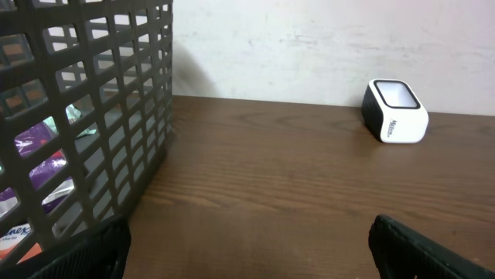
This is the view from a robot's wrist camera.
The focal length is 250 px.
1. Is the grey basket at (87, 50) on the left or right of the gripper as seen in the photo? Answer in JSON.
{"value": "left"}
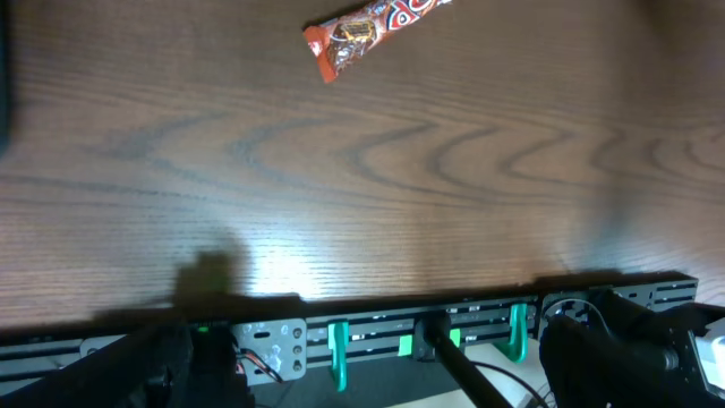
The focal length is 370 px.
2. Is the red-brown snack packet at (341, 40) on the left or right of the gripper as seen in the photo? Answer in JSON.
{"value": "left"}
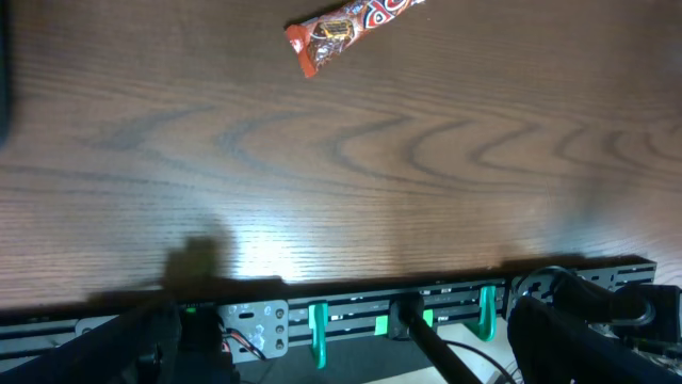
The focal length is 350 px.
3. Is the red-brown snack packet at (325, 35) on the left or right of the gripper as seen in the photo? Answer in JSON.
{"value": "left"}
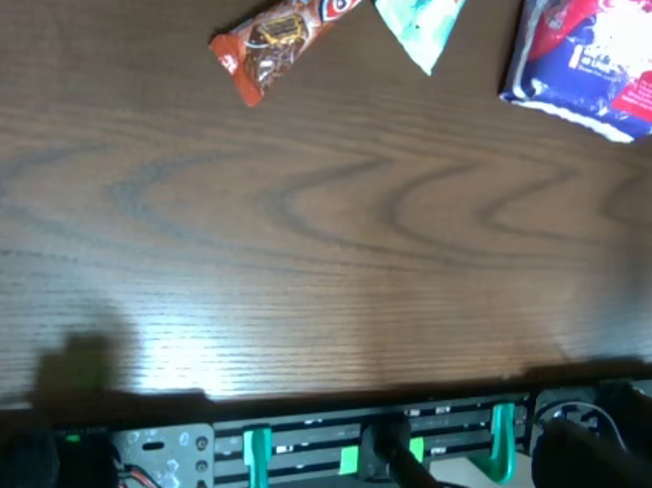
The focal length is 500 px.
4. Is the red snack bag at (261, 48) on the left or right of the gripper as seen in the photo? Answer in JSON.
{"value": "left"}
